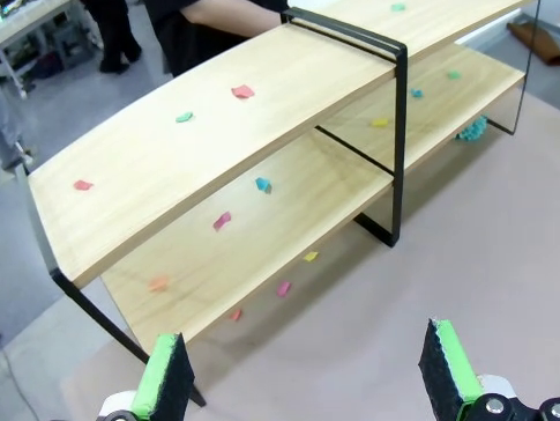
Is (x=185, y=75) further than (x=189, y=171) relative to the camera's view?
Yes

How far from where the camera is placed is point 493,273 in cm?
61.3

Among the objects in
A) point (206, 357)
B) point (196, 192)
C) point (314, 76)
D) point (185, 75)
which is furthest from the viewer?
point (206, 357)

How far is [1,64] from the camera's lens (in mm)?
3641

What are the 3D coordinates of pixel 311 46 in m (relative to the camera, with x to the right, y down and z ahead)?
(0.036, -0.200, 0.486)

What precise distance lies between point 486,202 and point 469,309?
0.23m

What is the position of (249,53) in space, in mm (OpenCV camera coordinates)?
(-39, -195, 499)

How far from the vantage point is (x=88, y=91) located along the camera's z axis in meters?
3.07

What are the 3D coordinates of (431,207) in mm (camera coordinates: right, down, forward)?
(272, -7, 722)

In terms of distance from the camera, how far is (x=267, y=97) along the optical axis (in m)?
0.42

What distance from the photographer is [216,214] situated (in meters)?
0.58

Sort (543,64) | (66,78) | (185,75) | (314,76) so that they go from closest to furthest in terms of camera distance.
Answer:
1. (314,76)
2. (185,75)
3. (543,64)
4. (66,78)

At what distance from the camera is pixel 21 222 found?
2215 millimetres

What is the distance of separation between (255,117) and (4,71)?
4.63m

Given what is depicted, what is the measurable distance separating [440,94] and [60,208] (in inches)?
24.19

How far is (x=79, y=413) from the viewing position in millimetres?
576

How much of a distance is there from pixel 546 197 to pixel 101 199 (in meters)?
0.75

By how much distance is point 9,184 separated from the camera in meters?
2.51

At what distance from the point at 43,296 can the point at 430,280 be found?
73.77 inches

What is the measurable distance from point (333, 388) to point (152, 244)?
0.32 meters

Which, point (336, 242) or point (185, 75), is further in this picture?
point (336, 242)

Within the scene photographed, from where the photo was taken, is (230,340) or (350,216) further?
(230,340)

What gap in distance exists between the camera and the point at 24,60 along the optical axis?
3692 mm
